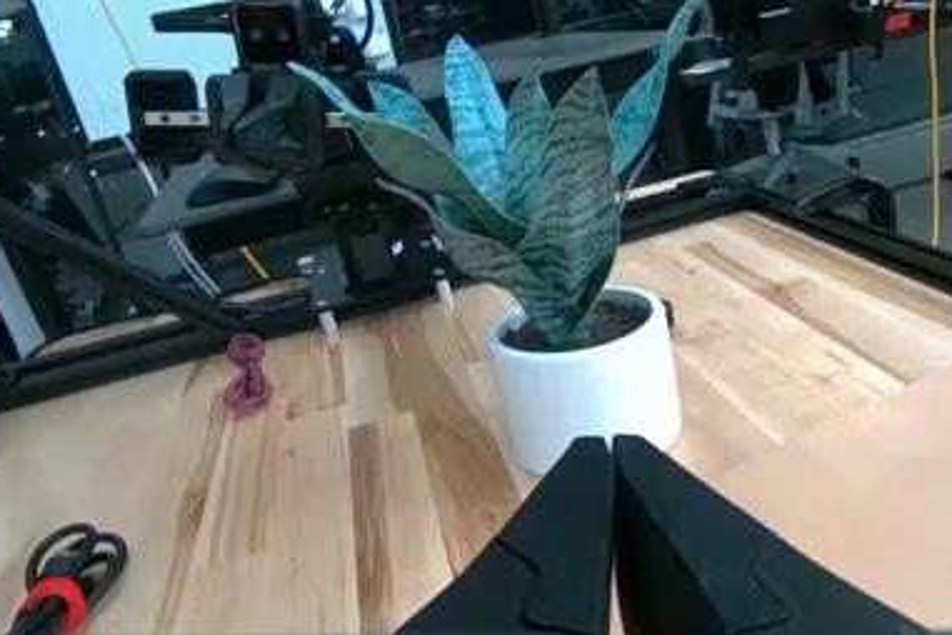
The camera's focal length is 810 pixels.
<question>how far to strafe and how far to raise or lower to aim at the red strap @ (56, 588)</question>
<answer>0.240 m to the left, 0.194 m down.</answer>
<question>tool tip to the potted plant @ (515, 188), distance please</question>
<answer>0.296 m.</answer>
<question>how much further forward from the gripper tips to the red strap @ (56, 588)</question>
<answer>0.218 m.</answer>
